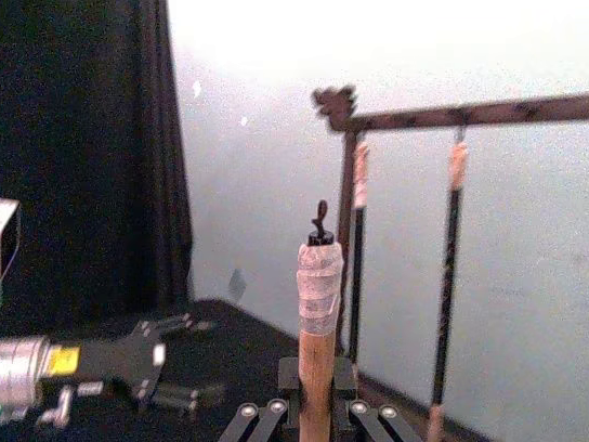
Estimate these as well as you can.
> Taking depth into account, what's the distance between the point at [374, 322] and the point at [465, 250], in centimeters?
They're about 17.7 centimeters apart.
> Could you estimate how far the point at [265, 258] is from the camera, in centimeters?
78.8 centimeters from the camera.
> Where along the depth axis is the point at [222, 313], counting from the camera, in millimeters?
Somewhere near 840 millimeters.
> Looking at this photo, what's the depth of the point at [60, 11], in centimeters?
The point at [60, 11] sits about 86.4 centimeters away.
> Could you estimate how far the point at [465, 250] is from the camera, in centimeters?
Close to 47.5 centimeters.
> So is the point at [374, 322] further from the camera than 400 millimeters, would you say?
yep
